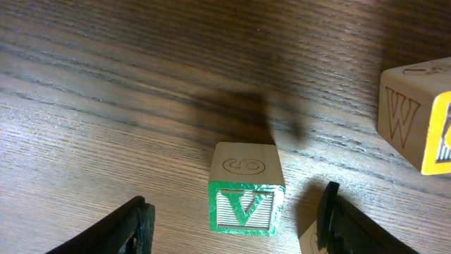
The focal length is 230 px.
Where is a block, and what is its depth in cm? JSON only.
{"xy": [246, 183], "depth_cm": 8.7}
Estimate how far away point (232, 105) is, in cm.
10.6
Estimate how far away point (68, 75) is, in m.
0.11
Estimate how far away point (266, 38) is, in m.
0.09
